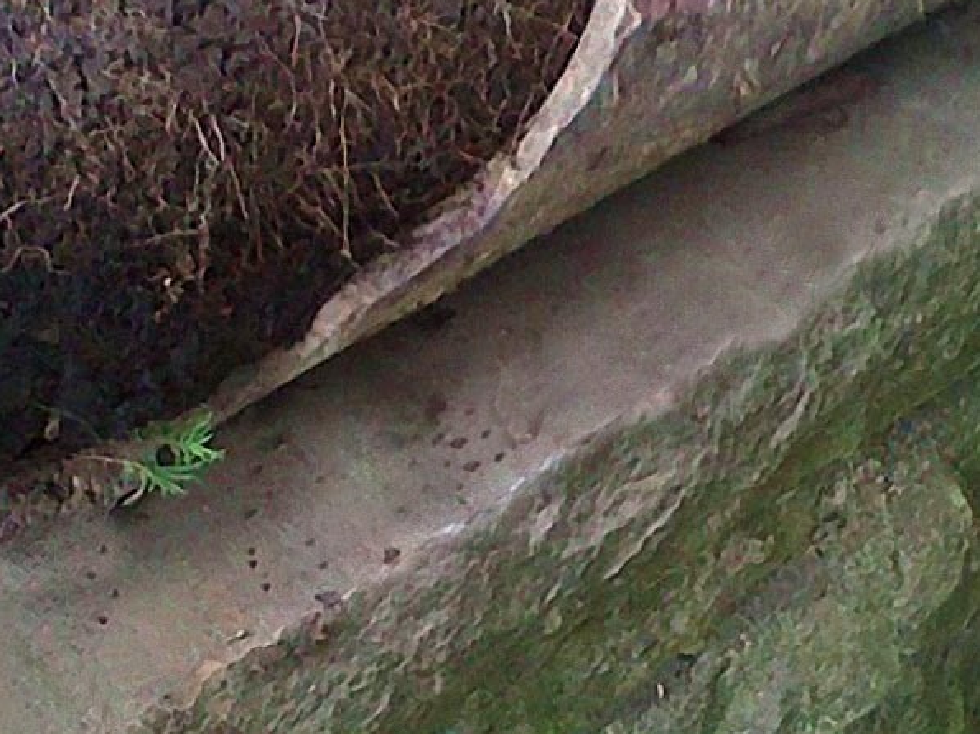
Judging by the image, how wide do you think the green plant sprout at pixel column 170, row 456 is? approximately 2.4 centimetres
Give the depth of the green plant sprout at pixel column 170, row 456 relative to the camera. approximately 89.4 centimetres
